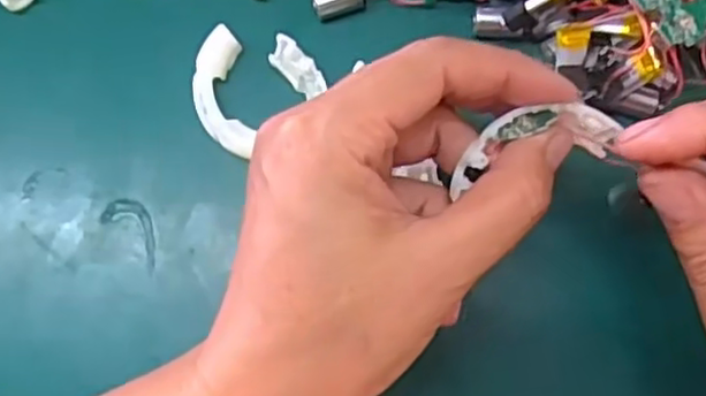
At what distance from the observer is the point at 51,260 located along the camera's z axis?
0.305m

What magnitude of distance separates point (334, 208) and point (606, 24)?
0.143 metres

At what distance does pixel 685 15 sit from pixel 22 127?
0.829 feet

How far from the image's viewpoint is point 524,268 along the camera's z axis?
0.981 feet

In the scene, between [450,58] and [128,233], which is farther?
[128,233]

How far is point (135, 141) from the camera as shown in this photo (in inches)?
12.33

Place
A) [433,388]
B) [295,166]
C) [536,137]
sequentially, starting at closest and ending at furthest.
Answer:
1. [295,166]
2. [536,137]
3. [433,388]

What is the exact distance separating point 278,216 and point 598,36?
0.500 ft

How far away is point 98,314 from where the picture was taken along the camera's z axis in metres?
0.302

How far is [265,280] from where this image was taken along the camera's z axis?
0.220 metres

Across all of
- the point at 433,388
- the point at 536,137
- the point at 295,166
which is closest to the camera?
the point at 295,166

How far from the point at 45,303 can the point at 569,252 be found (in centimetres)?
19.8

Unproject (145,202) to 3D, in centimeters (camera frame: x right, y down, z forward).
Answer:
(-8.1, 0.2, 31.1)

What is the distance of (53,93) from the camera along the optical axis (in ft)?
1.042

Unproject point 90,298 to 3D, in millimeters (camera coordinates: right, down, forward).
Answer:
(-100, 38, 303)

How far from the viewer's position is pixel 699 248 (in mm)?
231

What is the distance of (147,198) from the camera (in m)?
0.311

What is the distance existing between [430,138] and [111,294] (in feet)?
0.449

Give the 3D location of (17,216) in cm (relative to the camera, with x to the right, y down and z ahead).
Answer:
(-13.1, 0.7, 30.9)

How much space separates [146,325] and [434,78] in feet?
0.493

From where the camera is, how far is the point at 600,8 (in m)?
0.299

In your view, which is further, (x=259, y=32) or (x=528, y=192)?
(x=259, y=32)

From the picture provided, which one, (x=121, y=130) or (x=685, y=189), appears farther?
(x=121, y=130)
